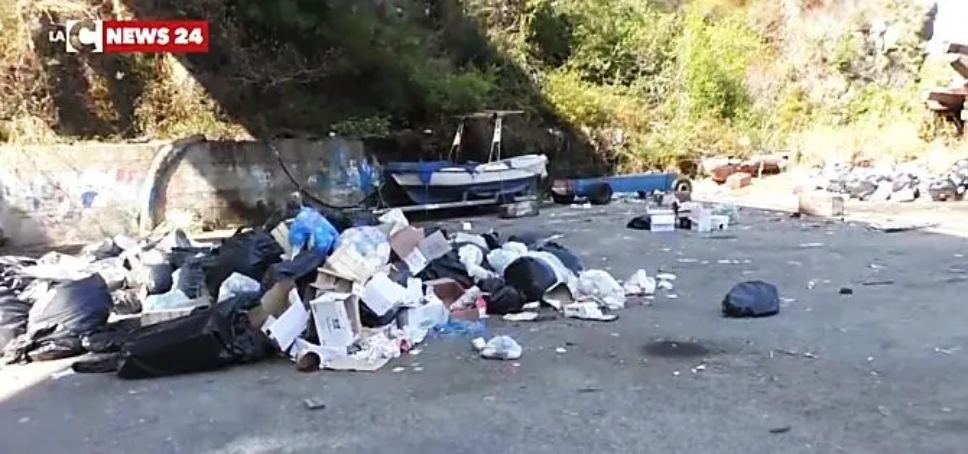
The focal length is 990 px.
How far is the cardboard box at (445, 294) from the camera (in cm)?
664.8
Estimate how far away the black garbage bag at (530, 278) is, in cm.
682.0
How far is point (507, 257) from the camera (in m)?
7.266
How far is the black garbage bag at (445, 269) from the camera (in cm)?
694.9
